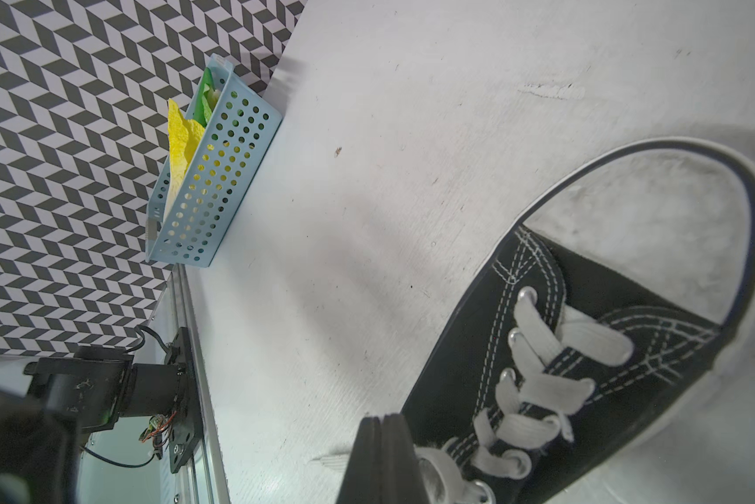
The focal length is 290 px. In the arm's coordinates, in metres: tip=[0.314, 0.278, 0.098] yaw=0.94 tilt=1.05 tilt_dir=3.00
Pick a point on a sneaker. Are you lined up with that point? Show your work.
Sneaker: pixel (667, 228)
Where the gripper would land if lowered straight down: (451, 415)
Gap right in the image ≈ 0.094 m
Gap up in the image ≈ 0.066 m
Image right, in the arm's axes = (cos(yaw), sin(yaw)) = (cos(0.94), sin(0.94)) = (0.590, 0.808)
Image up, in the arm's axes = (-sin(yaw), cos(yaw)) = (-0.808, 0.590)
Move = gap right * image right + gap up * image up = 0.094 * (0.590, 0.808) + 0.066 * (-0.808, 0.590) = (0.002, 0.115) m
Target = tip + move = (0.314, 0.278) + (0.002, 0.115) = (0.316, 0.393) m
Distance to move = sqrt(0.002^2 + 0.115^2) = 0.115 m
Lined up (within 0.02 m)? 0.115 >= 0.02, so no
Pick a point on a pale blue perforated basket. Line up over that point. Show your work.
Pale blue perforated basket: pixel (185, 233)
Where the gripper would land if lowered straight down: (451, 415)
Gap right in the image ≈ -0.368 m
Gap up in the image ≈ 0.203 m
Image right, in the arm's axes = (cos(yaw), sin(yaw)) = (cos(0.94), sin(0.94)) = (0.590, 0.808)
Image up, in the arm's axes = (-sin(yaw), cos(yaw)) = (-0.808, 0.590)
Move = gap right * image right + gap up * image up = -0.368 * (0.590, 0.808) + 0.203 * (-0.808, 0.590) = (-0.381, -0.178) m
Target = tip + move = (0.314, 0.278) + (-0.381, -0.178) = (-0.067, 0.100) m
Distance to move = sqrt((-0.381)^2 + (-0.178)^2) = 0.421 m
Lined up before the move (within 0.02 m)? 0.421 >= 0.02, so no
